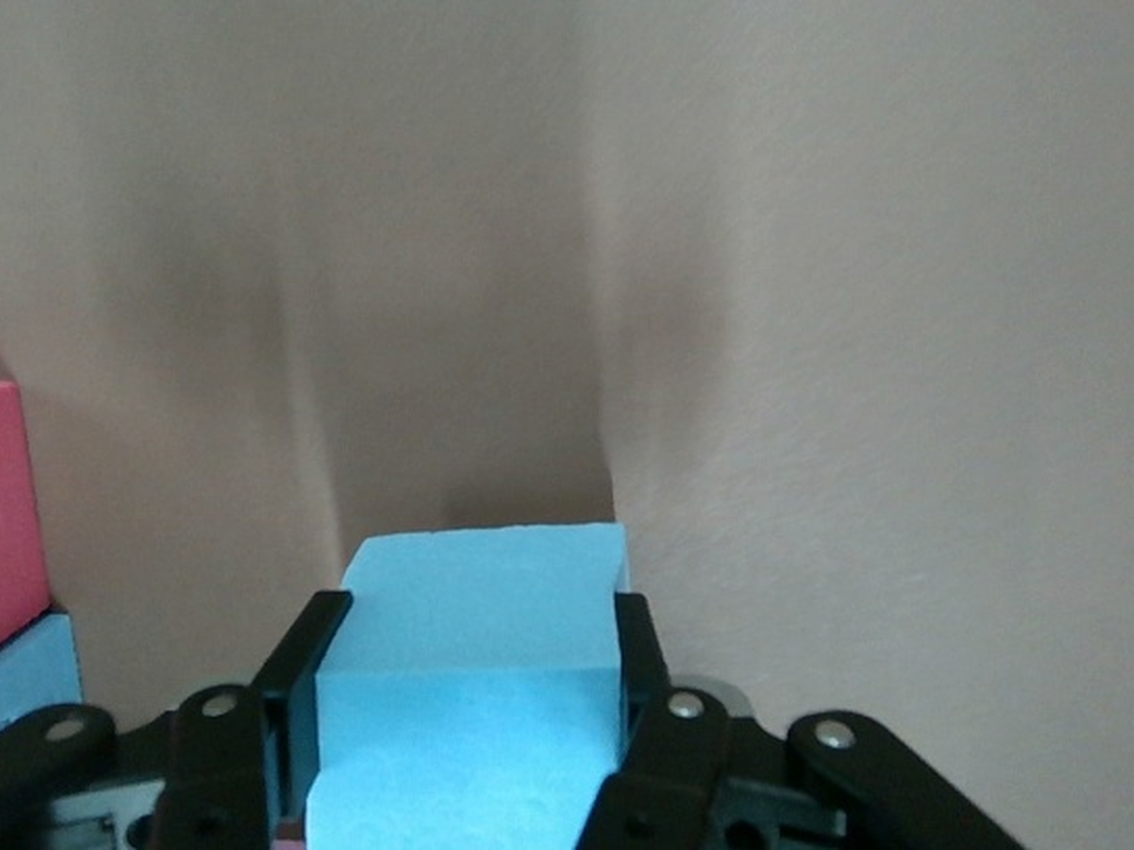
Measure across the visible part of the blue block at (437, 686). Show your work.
Real span ~ 4.8 cm
Edge pixels: (317, 686), (620, 686)
Apparent span = 620 - 317 = 303 px
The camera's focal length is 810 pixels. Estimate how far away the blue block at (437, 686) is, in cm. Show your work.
Distance from the camera = focal length * real span / apparent span = 810 * 4.8 / 303 = 12.8 cm
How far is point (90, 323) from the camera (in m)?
0.196
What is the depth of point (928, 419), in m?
0.183
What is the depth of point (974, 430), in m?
0.183
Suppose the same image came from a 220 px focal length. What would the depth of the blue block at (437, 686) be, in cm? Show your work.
Distance from the camera = focal length * real span / apparent span = 220 * 4.8 / 303 = 3.5 cm
